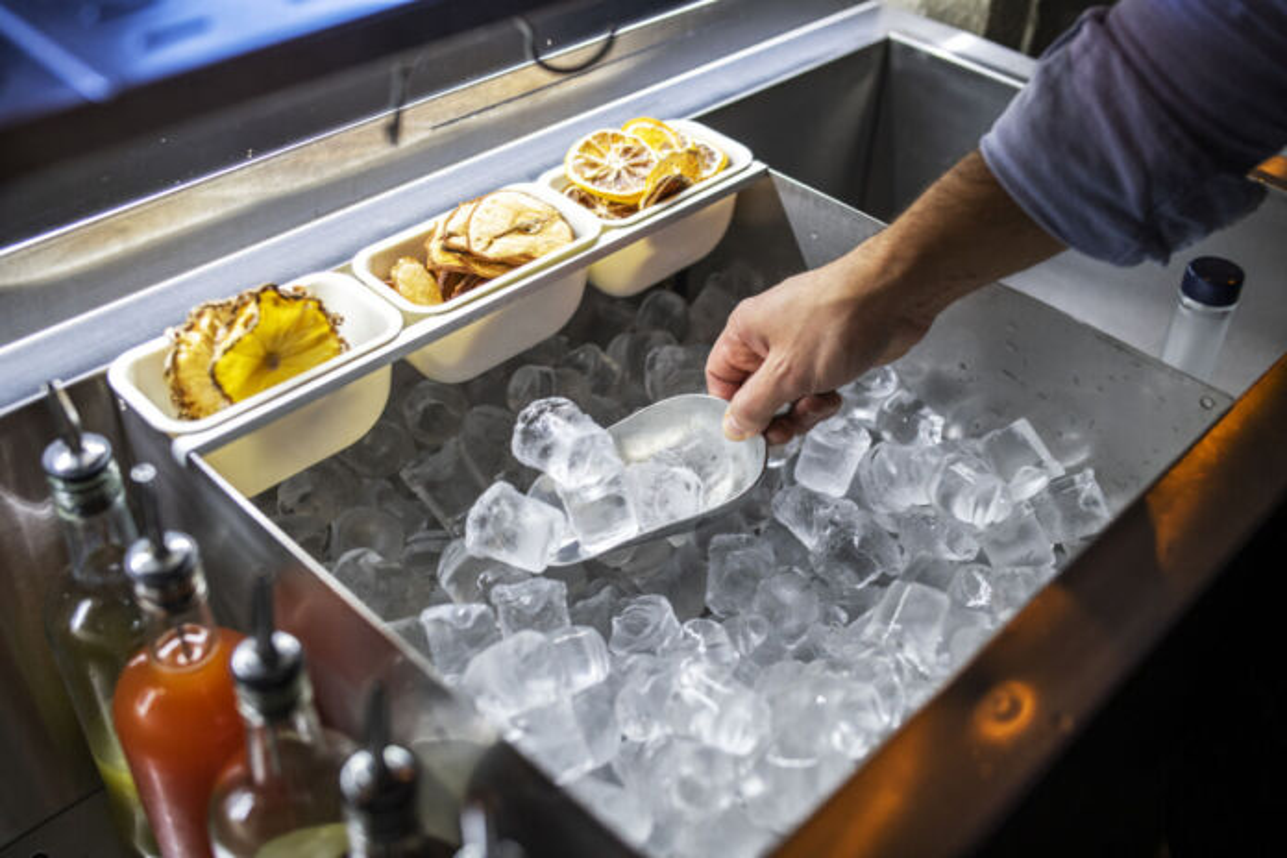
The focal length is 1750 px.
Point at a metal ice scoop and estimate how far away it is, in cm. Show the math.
Position in the image: (679, 435)
Opposite edges: (550, 563), (757, 435)
Size in pixels = sqrt((757 - 550)^2 + (563 - 435)^2) = 243 px
True size ≈ 15.7 cm
Depth = focal length * true size / size in pixels = 1750 * 15.7 / 243 = 113.1 cm
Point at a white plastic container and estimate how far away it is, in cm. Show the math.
Position in the image: (293, 428)
Opposite edges: (148, 424), (396, 335)
Size in pixels = sqrt((396 - 148)^2 + (424 - 335)^2) = 263 px
True size ≈ 15.2 cm
Depth = focal length * true size / size in pixels = 1750 * 15.2 / 263 = 101.1 cm
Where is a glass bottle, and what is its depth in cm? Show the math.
Position in the image: (1202, 315)
Opposite edges: (1186, 370), (1219, 257)
Size in pixels = sqrt((1219 - 1186)^2 + (370 - 257)^2) = 118 px
True size ≈ 7.7 cm
Depth = focal length * true size / size in pixels = 1750 * 7.7 / 118 = 114.2 cm
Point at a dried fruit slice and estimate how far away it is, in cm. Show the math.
Position in the image: (274, 341)
Opposite edges: (213, 378), (326, 311)
Size in pixels = sqrt((326 - 213)^2 + (378 - 311)^2) = 131 px
True size ≈ 7.5 cm
Depth = focal length * true size / size in pixels = 1750 * 7.5 / 131 = 100.2 cm
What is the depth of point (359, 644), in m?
0.877
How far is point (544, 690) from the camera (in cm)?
94.0
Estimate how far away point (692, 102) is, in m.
1.267
